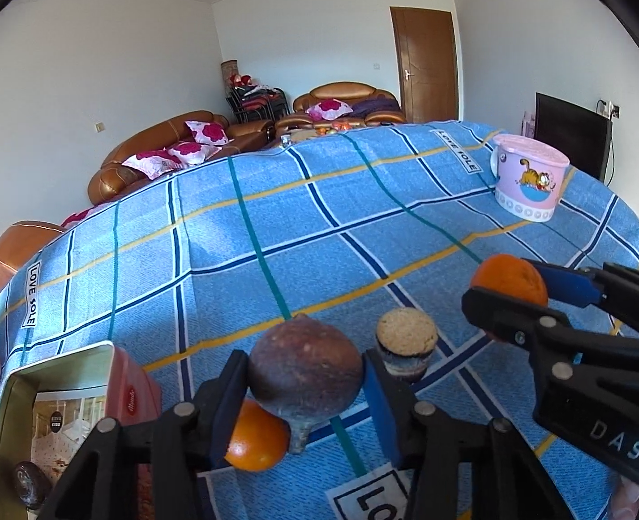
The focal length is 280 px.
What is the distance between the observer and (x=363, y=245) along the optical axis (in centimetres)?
23.1

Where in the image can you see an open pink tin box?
[62, 358]

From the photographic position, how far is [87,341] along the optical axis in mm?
175

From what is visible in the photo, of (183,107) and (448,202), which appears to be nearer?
(448,202)

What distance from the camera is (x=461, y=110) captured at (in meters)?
3.298

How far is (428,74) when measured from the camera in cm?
309.0

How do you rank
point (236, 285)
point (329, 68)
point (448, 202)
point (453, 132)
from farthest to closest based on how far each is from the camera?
point (329, 68)
point (453, 132)
point (448, 202)
point (236, 285)

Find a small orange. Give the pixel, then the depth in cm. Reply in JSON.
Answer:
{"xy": [259, 441], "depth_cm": 9.4}

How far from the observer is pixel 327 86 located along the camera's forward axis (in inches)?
126.20

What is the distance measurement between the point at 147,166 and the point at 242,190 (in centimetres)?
203.9

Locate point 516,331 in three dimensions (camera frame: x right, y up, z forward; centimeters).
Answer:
(7.7, -2.5, 8.3)

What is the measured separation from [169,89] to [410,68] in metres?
3.207

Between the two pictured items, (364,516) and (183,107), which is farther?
(183,107)

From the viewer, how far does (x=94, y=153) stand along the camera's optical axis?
1698mm

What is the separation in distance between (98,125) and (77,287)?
260.4cm

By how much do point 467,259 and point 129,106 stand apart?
123.25 inches

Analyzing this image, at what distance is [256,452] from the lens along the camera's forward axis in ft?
0.298

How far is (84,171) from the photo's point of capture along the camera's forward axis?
1.624 m

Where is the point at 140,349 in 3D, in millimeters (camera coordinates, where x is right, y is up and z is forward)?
(-136, -65, 167)
